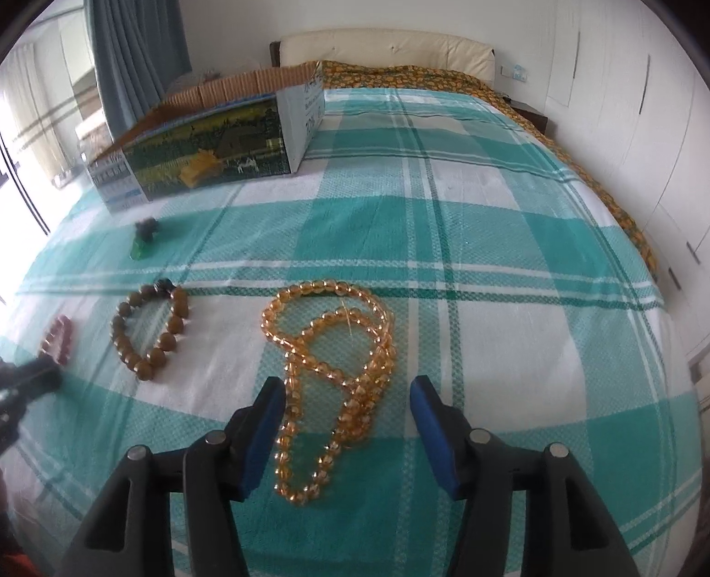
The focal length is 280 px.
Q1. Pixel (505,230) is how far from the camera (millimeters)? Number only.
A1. 189

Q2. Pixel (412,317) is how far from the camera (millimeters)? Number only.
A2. 146

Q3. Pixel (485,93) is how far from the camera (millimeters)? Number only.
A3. 1493

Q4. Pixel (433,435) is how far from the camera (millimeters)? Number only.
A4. 81

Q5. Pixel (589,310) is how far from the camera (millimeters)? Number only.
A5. 141

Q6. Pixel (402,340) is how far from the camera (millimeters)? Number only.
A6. 138

